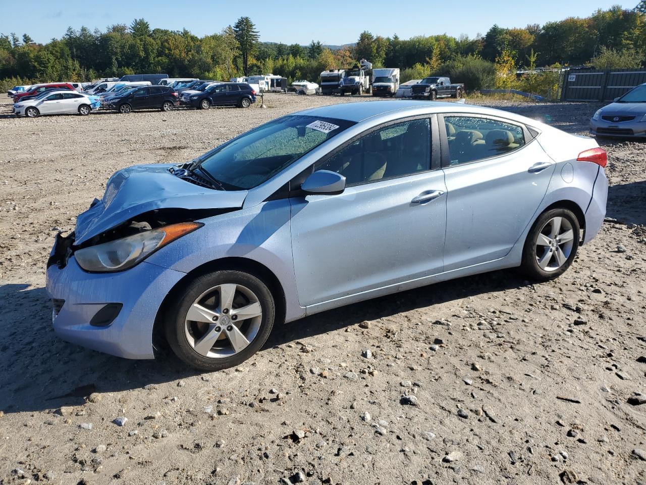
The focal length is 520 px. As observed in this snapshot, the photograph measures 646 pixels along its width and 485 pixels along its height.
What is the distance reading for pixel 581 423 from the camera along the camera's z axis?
9.88 ft

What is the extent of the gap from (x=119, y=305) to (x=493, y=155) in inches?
126

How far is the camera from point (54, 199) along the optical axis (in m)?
8.80

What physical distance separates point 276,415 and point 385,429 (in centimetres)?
65

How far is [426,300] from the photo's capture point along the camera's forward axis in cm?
471

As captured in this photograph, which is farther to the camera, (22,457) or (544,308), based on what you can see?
(544,308)

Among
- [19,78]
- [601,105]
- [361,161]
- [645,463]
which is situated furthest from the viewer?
[19,78]

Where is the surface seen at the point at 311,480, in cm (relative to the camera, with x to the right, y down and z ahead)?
(-6, 118, 260)

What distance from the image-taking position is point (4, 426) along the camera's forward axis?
306 cm

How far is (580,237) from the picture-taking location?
16.6 ft

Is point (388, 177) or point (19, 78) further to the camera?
point (19, 78)

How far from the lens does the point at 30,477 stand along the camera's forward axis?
8.70 feet

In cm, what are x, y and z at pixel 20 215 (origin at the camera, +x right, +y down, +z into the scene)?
(-454, -41, 789)

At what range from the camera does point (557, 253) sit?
4898 millimetres

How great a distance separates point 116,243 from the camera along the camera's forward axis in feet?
10.9

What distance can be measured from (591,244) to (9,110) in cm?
3643

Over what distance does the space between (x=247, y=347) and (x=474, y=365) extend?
1581mm

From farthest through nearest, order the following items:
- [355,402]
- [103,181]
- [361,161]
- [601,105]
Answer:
1. [601,105]
2. [103,181]
3. [361,161]
4. [355,402]

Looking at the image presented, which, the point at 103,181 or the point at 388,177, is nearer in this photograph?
the point at 388,177

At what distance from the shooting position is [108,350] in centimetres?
333

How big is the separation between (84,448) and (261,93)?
37421mm

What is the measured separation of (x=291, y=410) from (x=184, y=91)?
34645 millimetres

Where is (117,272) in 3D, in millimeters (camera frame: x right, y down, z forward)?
(-1278, 187, 3262)
